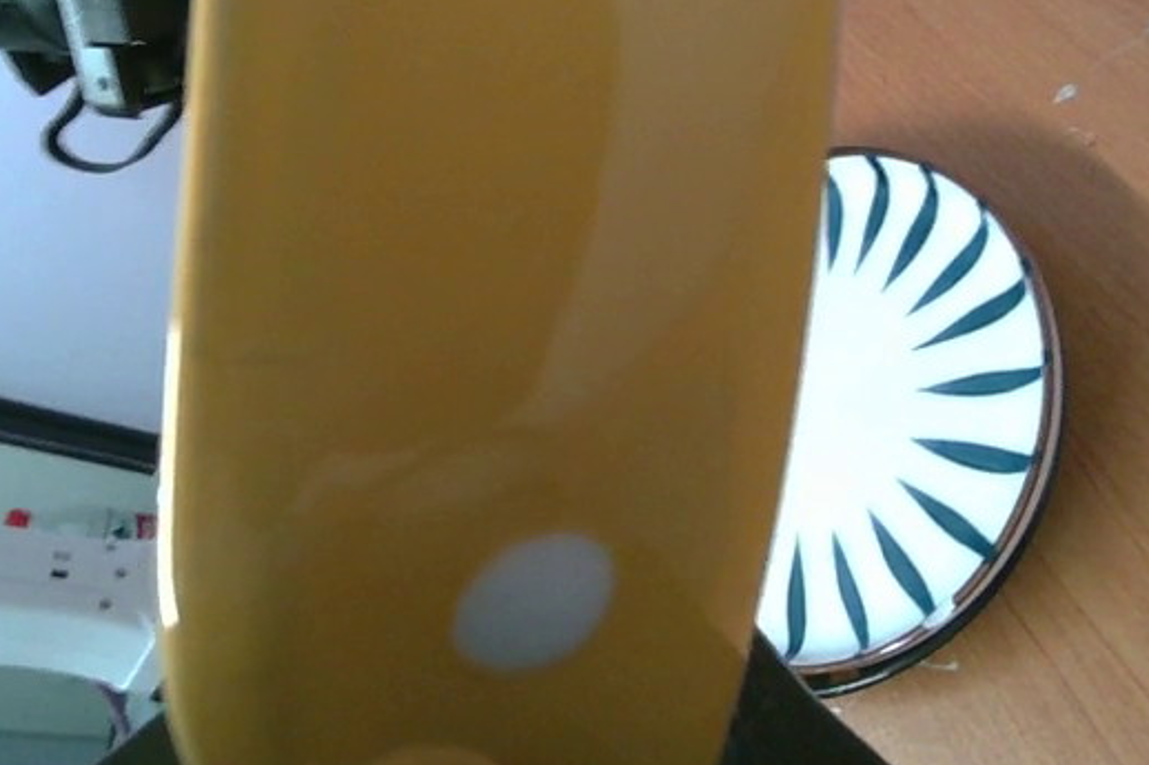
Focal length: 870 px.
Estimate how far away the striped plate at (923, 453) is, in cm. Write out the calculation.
Actual size: about 16.9 cm
Edges: (885, 676), (961, 187)
Apparent size = sqrt((961 - 885)^2 + (676 - 187)^2) = 495 px
Depth = focal length * actual size / apparent size = 870 * 16.9 / 495 = 29.7 cm
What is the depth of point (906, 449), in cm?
30.1
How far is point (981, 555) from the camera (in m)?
0.262
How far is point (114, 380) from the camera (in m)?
0.793
